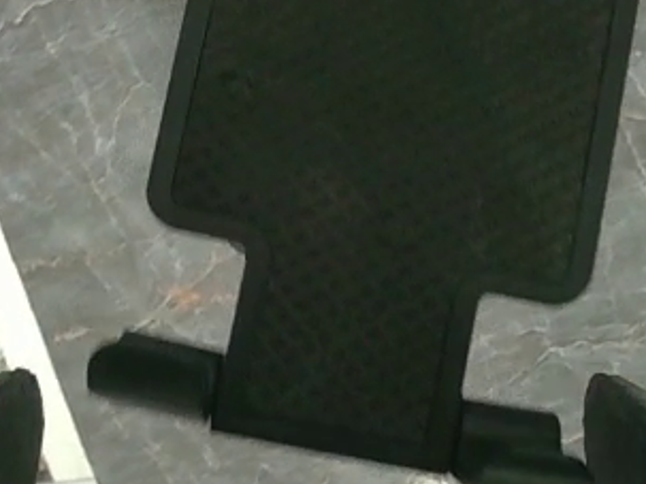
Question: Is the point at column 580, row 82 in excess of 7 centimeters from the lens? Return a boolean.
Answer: true

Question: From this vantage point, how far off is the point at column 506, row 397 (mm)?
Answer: around 311 millimeters

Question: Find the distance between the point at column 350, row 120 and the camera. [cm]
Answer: around 13.9 centimeters

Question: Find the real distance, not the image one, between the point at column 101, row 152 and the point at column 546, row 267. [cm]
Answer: around 18.0 centimeters

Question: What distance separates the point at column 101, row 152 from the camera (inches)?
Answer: around 11.2 inches

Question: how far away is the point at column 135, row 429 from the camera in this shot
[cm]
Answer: around 32.6 centimeters

